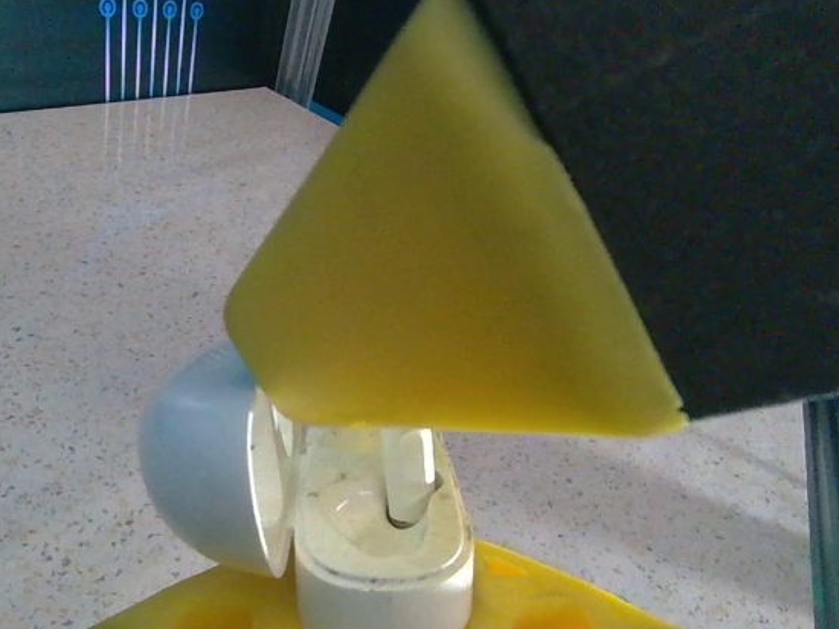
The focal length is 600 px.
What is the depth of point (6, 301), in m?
0.341
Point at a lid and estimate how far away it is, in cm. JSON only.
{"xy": [214, 451], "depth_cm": 5.8}
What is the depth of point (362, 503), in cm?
6.8
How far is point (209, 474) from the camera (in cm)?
5.8
